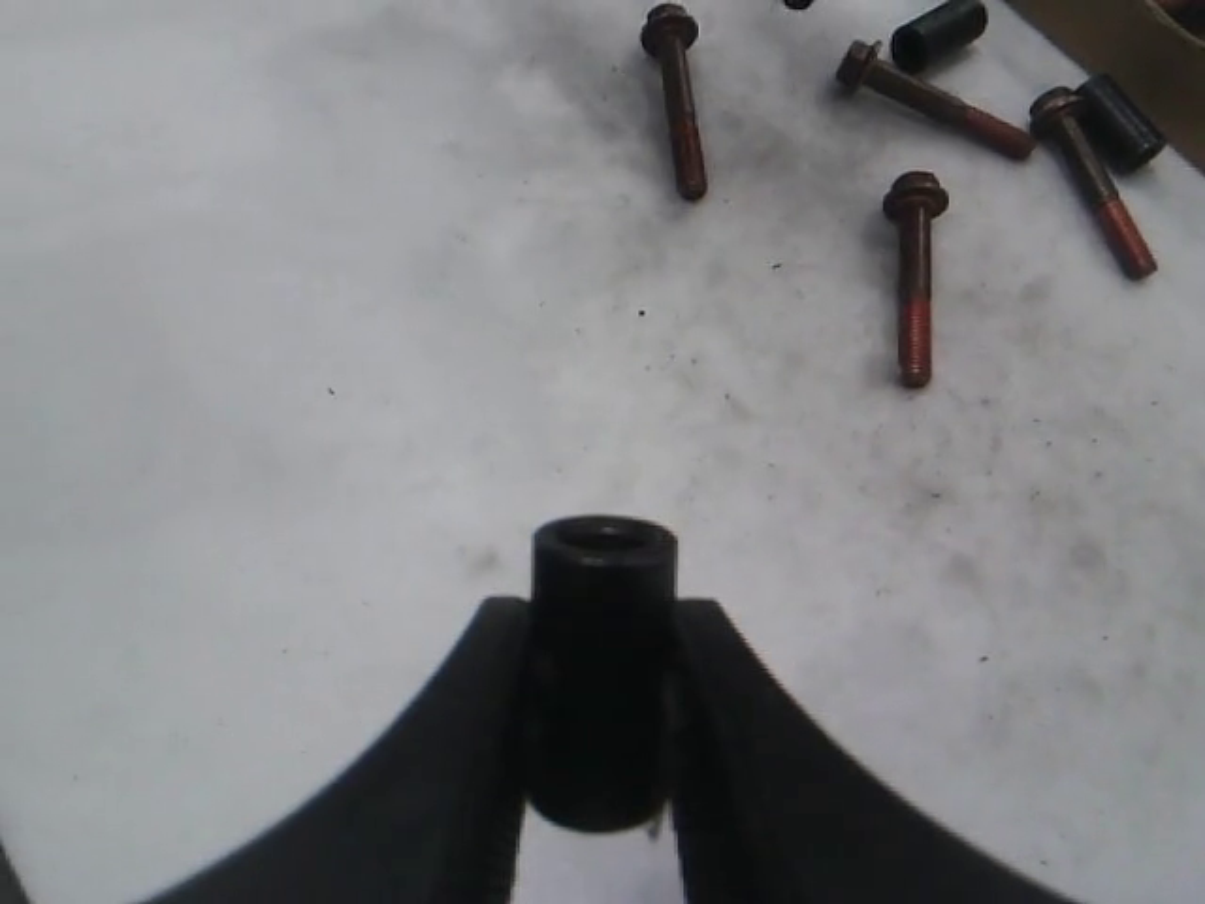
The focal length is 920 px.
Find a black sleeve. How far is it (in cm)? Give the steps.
Location: (605, 660)
Edge pixels: (596, 833), (607, 517)
Apparent size = √((607 − 596)² + (833 − 517)²) = 316 px
Actual size ≈ 3.7 cm
Distance from the camera = focal length × actual size / apparent size = 920 × 3.7 / 316 = 10.8 cm
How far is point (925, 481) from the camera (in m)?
0.275
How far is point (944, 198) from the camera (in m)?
0.305
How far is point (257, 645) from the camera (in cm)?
23.0
